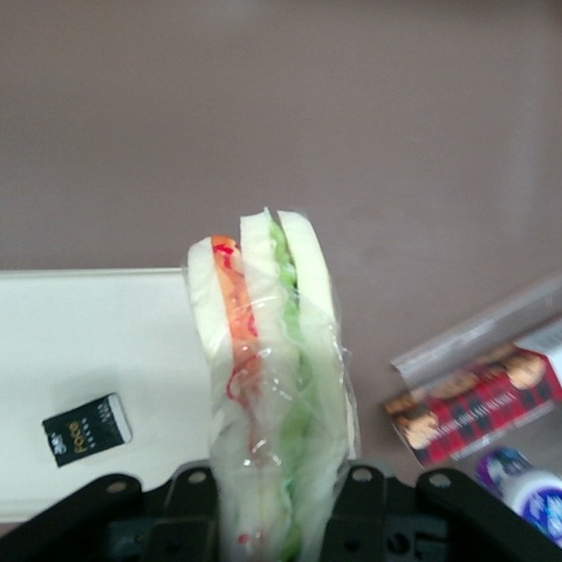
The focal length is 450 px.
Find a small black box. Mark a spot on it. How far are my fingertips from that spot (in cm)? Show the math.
Where the fingertips would meet: pixel (291, 436), depth ≈ 15.5 cm
Small black box: pixel (84, 429), depth ≈ 46.4 cm
Ahead = object depth − fingertip depth = 46.4 − 15.5 = 30.9 cm
Right of the fingertips ≈ -23.4 cm
Down from the fingertips ≈ 10.0 cm
Distance = √(ahead² + right² + down²) = √(30.9² + (-23.4)² + 10.0²) = 40.0 cm
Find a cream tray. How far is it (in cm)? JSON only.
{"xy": [12, 340], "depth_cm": 49.6}
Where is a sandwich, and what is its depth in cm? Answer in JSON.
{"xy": [269, 376], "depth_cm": 12.2}
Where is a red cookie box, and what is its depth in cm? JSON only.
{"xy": [515, 381], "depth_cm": 40.0}
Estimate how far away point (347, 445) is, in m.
0.12
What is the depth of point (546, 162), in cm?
52.5
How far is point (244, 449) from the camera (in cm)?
11.3
